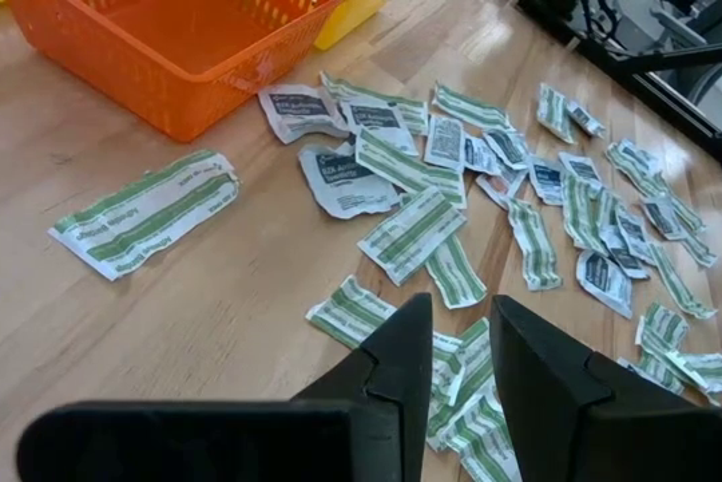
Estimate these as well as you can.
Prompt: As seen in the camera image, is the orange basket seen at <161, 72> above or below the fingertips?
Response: In the camera image, the orange basket seen at <161, 72> is above the fingertips.

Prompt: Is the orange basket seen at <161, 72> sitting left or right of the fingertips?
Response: I'm going with left.

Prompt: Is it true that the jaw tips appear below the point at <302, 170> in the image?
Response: Yes.

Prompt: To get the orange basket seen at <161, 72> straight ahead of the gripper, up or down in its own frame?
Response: The gripper should go up.

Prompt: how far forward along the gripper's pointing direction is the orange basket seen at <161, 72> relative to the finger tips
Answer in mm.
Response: 104 mm or so.

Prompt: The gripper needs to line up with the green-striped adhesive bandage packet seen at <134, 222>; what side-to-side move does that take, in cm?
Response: Around 14.3 cm left.

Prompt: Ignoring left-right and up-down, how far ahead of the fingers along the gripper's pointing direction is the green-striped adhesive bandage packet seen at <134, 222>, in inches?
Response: Still 3.7 in.

